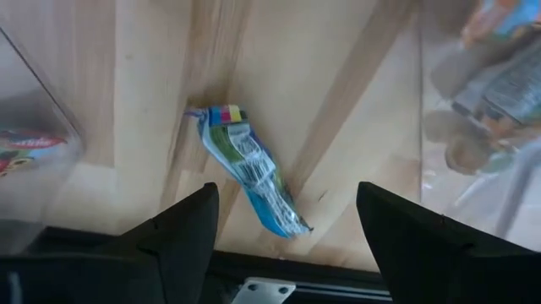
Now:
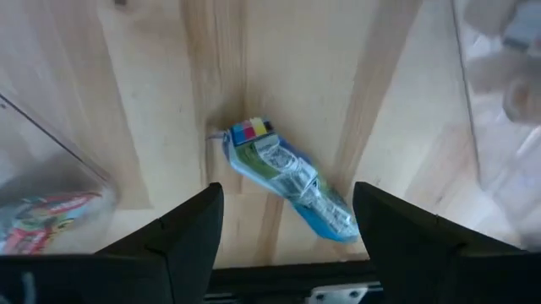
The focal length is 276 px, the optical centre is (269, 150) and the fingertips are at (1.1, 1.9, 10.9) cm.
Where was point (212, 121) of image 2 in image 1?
[193, 99]
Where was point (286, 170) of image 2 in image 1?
[250, 158]
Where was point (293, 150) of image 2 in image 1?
[259, 142]
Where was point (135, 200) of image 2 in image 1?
[100, 156]
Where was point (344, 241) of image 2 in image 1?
[285, 236]
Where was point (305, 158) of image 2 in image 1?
[268, 152]
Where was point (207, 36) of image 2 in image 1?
[209, 25]
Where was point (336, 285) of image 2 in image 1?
[269, 279]
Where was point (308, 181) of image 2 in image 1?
[266, 173]
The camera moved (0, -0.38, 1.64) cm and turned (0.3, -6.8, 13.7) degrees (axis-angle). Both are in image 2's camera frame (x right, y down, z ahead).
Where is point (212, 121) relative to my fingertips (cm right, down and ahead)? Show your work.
Match in image 1: (193, 99)
Lens distortion: small
With the camera's turn undone = (193, 99) rotated by (-0.3, 6.8, -13.7) degrees = (218, 117)
Parallax in x = 218 - 212 = 6 px, too small to triangulate
Depth by eye ≈ 14.2 cm
Right of the camera = (x - centre x) · depth / focal length = (212 - 269) · 14.2 / 276 = -2.9 cm
Down from the camera = (y - centre y) · depth / focal length = (121 - 150) · 14.2 / 276 = -1.5 cm
From the fingertips = (right, down, depth) - fingertips = (-2.9, -1.5, 14.2) - (1.1, 1.9, 10.9) = (-4.0, -3.4, 3.3) cm
Between the fingers? no
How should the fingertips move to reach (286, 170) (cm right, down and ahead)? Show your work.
Match in image 1: (250, 158)
Lens distortion: small, but the shift is too small to rely on once the turn is undone
Depth by eye ≈ 13.2 cm
Right of the camera = (x - centre x) · depth / focal length = (286 - 269) · 13.2 / 276 = 0.8 cm
Down from the camera = (y - centre y) · depth / focal length = (170 - 150) · 13.2 / 276 = 1.0 cm
From the fingertips = (right, down, depth) - fingertips = (0.8, 1.0, 13.2) - (1.1, 1.9, 10.9) = (-0.3, -0.9, 2.3) cm
Between the fingers? no
